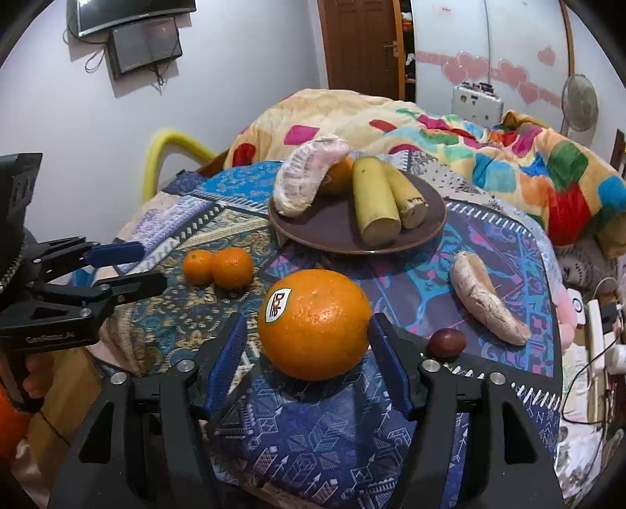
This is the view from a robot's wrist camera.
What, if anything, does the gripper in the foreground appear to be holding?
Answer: Nothing appears to be held.
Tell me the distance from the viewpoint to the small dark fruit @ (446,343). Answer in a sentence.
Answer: The small dark fruit @ (446,343) has a depth from the camera of 131 millimetres.
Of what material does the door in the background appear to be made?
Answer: The door appears to be made of wood.
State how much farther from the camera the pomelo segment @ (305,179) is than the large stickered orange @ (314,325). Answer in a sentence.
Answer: The additional distance from the camera to the pomelo segment @ (305,179), beyond the large stickered orange @ (314,325), is 131 millimetres.
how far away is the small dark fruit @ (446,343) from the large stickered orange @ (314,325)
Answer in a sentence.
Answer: Measured in 3D, the distance from the large stickered orange @ (314,325) to the small dark fruit @ (446,343) is 92 millimetres.
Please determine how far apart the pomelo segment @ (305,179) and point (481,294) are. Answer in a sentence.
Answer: The segment joining the pomelo segment @ (305,179) and point (481,294) has a length of 196 millimetres.
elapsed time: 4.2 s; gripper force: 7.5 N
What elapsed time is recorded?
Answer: The recorded elapsed time is 4.2 s.
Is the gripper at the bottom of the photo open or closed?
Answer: The gripper is open.
